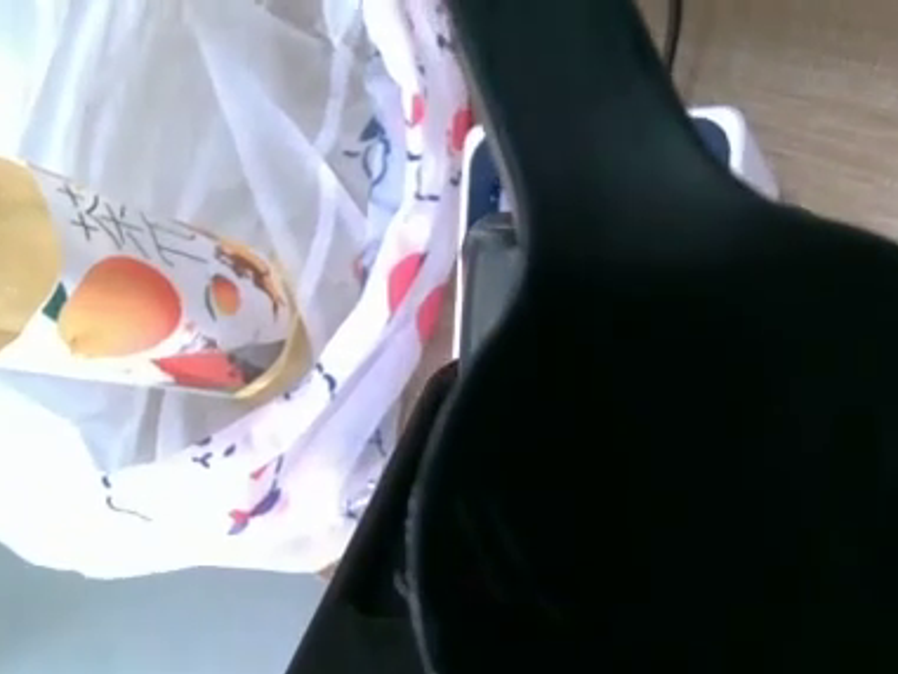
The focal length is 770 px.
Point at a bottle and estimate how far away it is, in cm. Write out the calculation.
Location: (31, 279)
Edges: (18, 369), (66, 179)
Span in the image = √((66 − 18)² + (369 − 179)²) = 196 px
True span ≈ 6.7 cm
Distance = focal length × true span / span in the image = 770 × 6.7 / 196 = 26.3 cm
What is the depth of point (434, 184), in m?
0.258
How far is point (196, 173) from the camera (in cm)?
38.0
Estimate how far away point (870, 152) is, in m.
0.263
